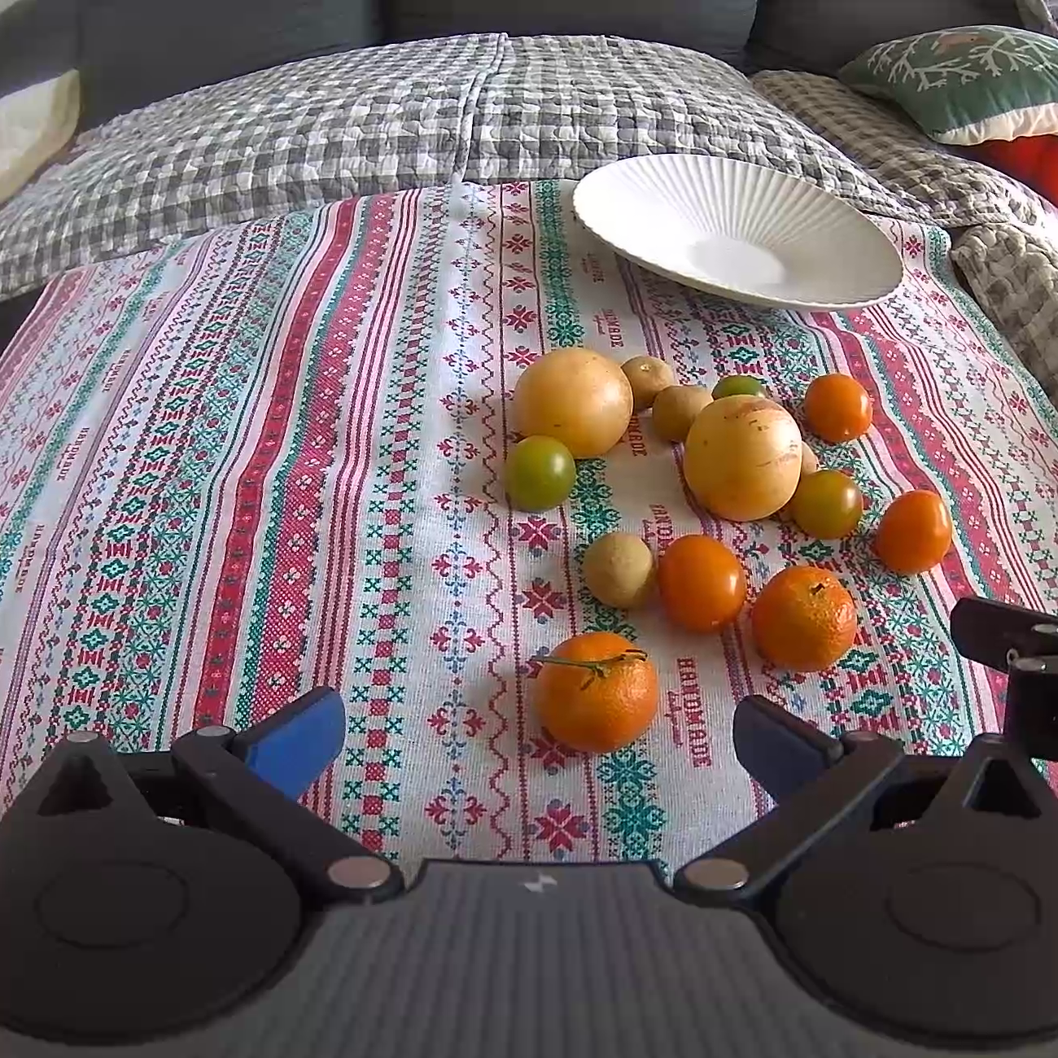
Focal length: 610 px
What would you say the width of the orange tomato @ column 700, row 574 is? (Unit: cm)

Looks like 3.1 cm.

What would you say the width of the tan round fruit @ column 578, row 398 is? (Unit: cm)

Looks like 4.9 cm.

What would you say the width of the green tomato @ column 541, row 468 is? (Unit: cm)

Looks like 2.7 cm.

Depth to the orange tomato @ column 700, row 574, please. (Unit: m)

It's roughly 0.201 m from the lens.

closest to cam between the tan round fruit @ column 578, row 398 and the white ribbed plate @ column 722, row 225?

I'd say the tan round fruit.

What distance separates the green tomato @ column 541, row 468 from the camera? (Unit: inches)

It's about 8.9 in away.

